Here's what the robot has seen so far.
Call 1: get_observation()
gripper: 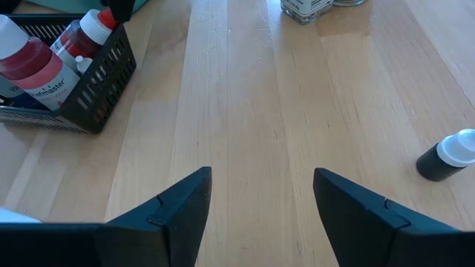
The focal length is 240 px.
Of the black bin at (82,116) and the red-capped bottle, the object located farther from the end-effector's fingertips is the red-capped bottle.
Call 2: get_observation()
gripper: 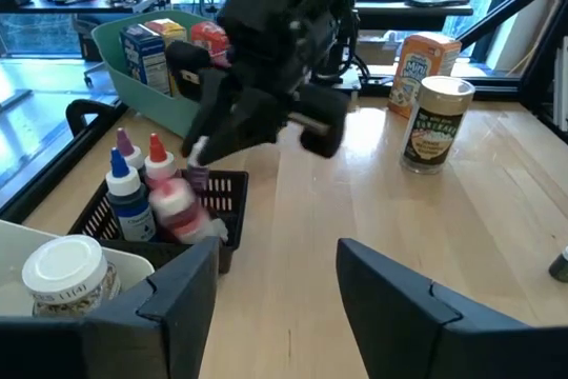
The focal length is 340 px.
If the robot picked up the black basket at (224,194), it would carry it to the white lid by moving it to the left in the frame.
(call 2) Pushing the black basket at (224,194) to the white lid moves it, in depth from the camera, closer
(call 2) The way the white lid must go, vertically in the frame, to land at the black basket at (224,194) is up.
